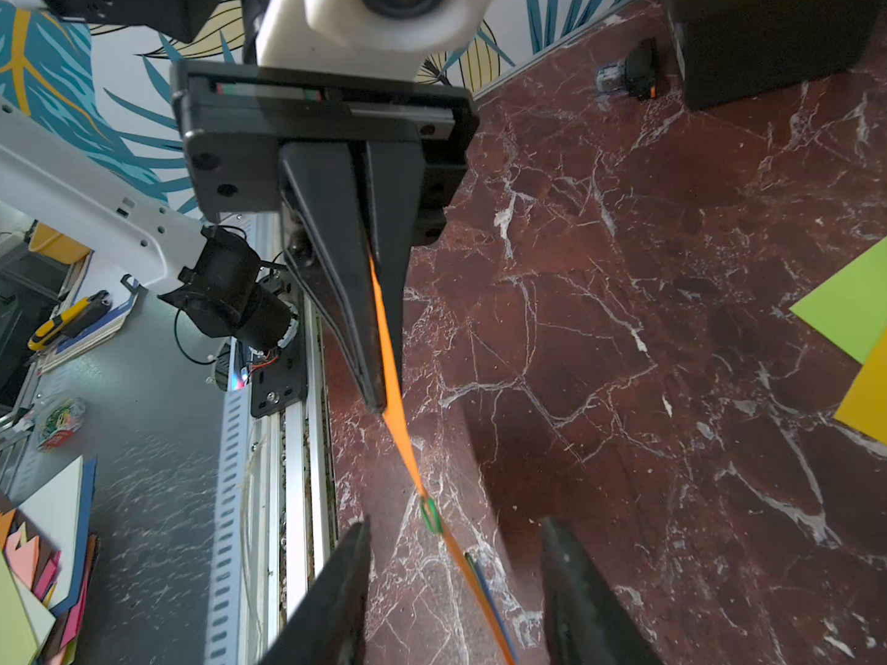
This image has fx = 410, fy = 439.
How far off is the lime green document from the hand's fingertips? Report lengths in millimeters. Answer in JSON.
=> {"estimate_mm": 352}
